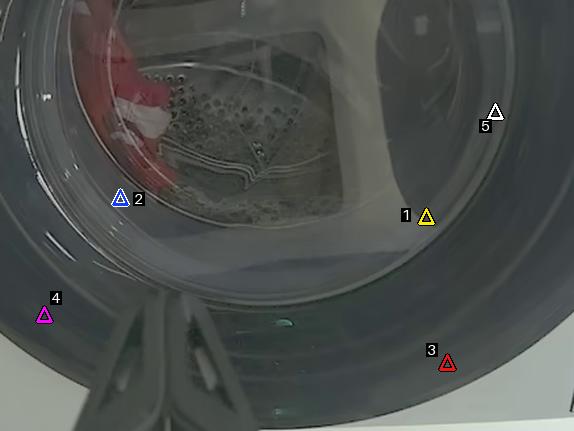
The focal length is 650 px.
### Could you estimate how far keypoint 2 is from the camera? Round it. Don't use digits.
Seventeen inches.

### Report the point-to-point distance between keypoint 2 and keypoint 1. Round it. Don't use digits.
Eight inches.

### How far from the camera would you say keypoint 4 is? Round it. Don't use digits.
Sixteen inches.

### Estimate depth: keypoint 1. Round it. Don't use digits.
Sixteen inches.

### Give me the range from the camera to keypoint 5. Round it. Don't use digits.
Fifteen inches.

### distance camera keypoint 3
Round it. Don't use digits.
Sixteen inches.

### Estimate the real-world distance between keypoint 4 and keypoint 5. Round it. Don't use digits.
Twelve inches.

